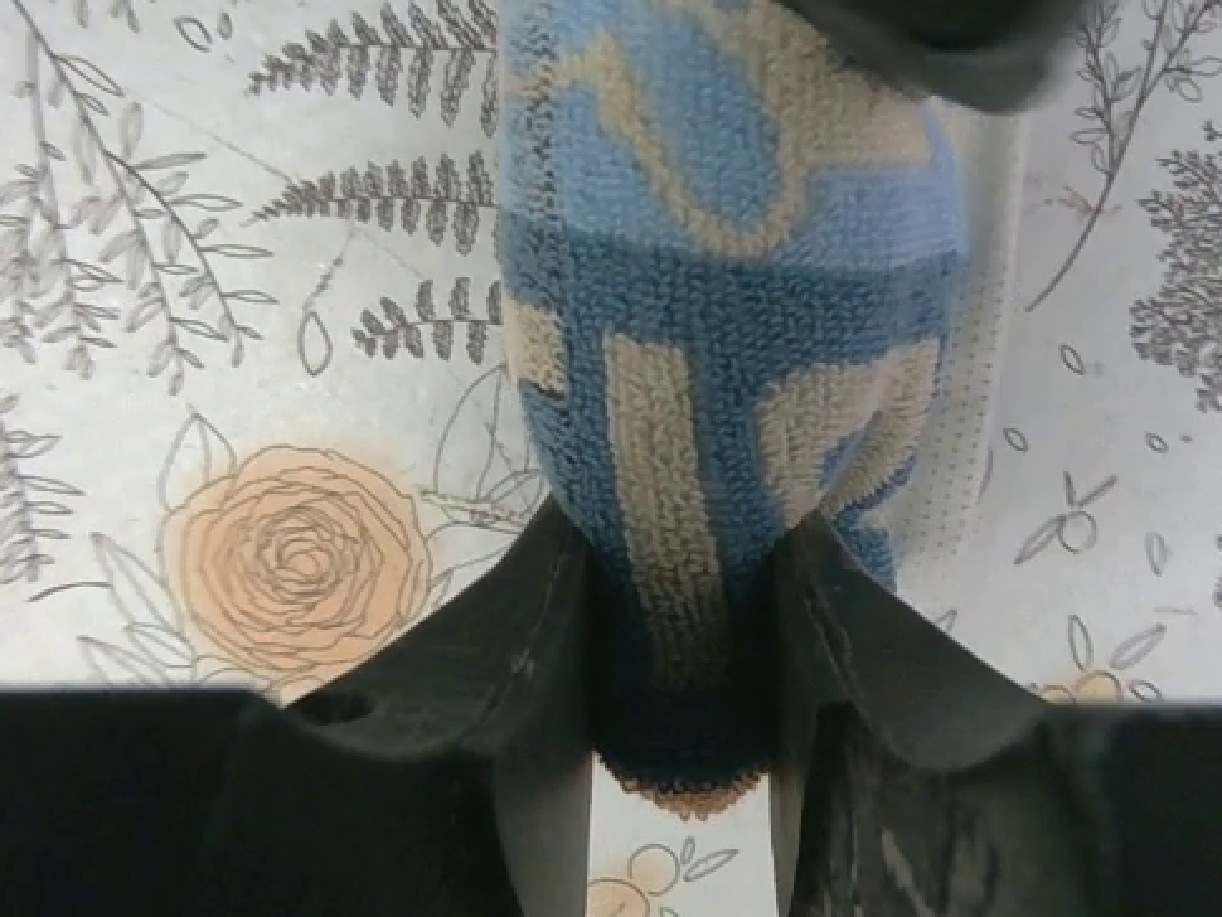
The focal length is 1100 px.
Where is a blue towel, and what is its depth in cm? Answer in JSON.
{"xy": [736, 235], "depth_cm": 11.0}
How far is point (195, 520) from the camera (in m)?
0.17
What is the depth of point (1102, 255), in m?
0.17
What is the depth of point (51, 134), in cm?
15.2
